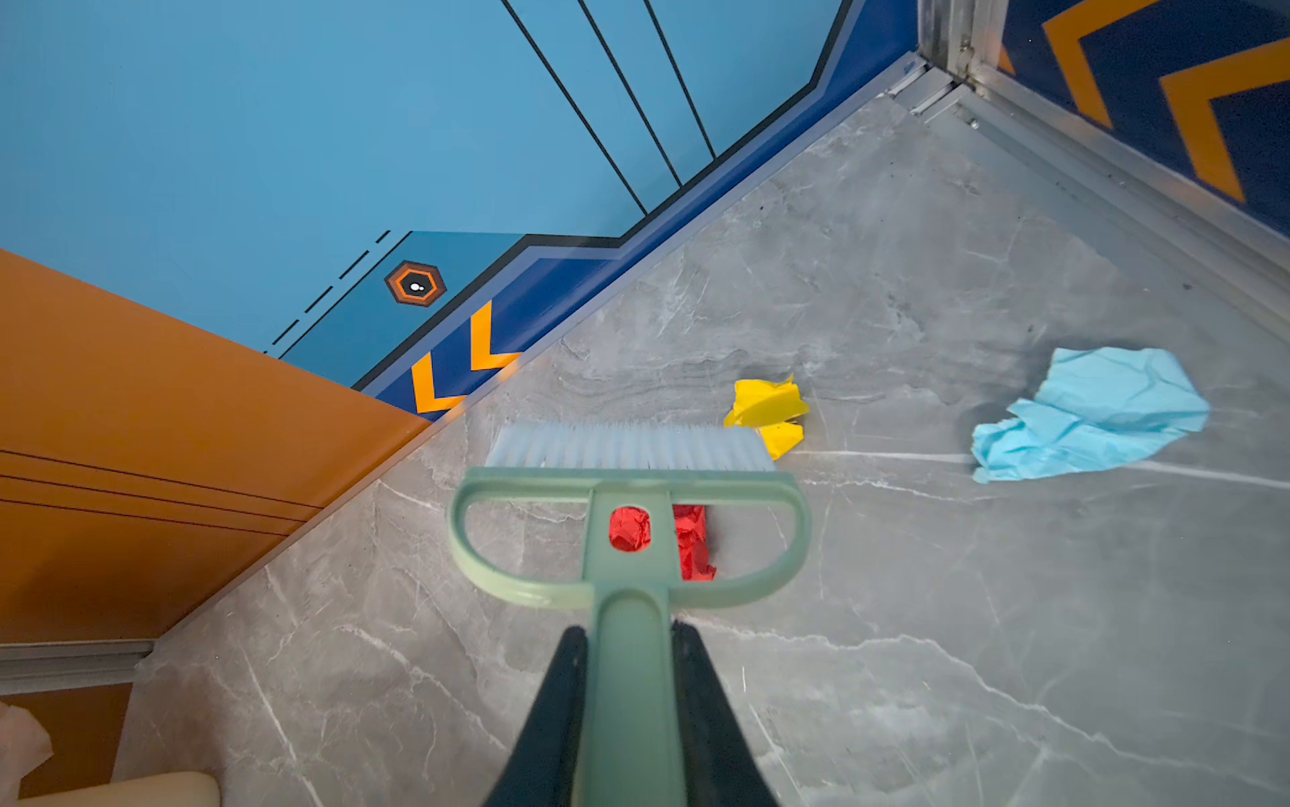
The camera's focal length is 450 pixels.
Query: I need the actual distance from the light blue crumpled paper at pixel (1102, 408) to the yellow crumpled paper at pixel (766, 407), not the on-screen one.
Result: 15.9 cm
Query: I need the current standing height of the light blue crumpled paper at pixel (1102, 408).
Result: 2.0 cm
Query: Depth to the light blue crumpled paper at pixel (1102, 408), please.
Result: 21.9 cm
